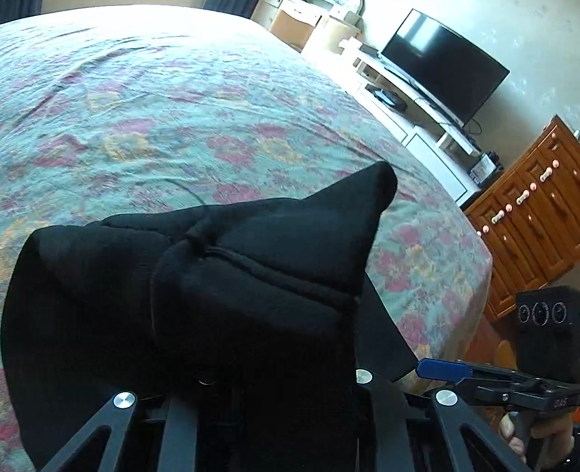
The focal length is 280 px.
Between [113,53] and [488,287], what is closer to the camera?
[113,53]

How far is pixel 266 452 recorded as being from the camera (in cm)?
6.4

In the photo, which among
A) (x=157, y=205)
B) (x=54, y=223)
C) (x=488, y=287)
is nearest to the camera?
(x=54, y=223)

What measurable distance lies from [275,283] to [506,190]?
1.57 meters

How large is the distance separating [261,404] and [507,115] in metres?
2.06

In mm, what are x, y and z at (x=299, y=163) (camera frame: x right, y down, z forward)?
(16, -118, 451)

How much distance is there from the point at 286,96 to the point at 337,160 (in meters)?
0.25

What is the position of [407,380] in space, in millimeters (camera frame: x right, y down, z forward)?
(134, 161, 269)

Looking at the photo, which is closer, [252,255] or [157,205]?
[252,255]

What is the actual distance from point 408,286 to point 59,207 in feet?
1.51

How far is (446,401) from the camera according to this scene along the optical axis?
59mm

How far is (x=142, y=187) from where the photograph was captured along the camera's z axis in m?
0.29

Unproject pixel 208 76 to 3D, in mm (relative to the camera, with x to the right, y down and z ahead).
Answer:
(-180, -361, 544)

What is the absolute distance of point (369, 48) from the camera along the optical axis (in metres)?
1.82

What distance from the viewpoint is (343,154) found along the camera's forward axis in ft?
1.80

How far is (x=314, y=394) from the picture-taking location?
0.07 m

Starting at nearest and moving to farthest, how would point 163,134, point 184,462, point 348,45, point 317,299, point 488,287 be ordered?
point 184,462 → point 317,299 → point 163,134 → point 488,287 → point 348,45

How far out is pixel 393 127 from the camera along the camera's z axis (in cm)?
150.1

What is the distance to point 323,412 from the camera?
0.228ft

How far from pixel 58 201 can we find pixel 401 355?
409 millimetres

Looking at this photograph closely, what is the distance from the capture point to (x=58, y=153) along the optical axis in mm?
257

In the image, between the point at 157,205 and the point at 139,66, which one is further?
the point at 139,66

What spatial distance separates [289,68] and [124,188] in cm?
77.3
